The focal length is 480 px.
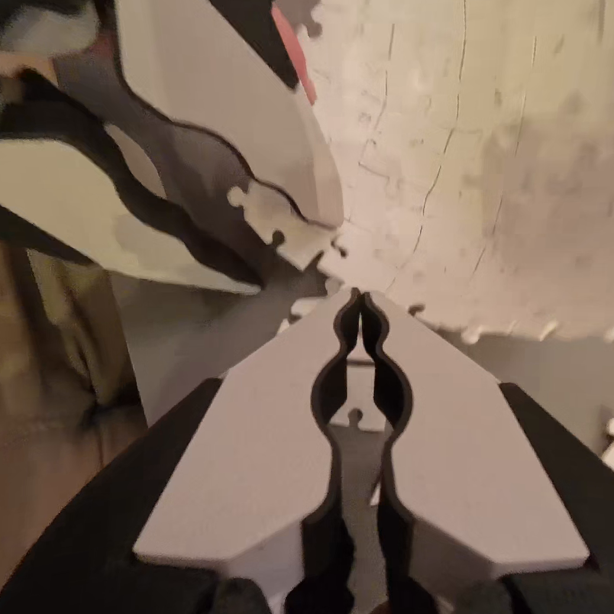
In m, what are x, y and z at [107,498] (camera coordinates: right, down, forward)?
(-0.029, 0.029, 0.074)

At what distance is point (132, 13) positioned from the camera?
4.28 inches

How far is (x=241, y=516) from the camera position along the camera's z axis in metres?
0.069

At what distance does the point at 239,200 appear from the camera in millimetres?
182

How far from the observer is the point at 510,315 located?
0.139 metres

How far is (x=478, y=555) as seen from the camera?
0.196 feet

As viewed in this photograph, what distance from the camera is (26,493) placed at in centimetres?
19.8

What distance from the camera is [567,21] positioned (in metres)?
0.140

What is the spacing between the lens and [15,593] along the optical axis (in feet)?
0.202

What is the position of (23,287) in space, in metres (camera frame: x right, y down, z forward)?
(-0.124, -0.007, 0.230)

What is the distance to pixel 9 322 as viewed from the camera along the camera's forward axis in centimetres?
21.7

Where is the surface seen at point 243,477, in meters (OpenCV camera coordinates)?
(-0.010, 0.027, 0.075)
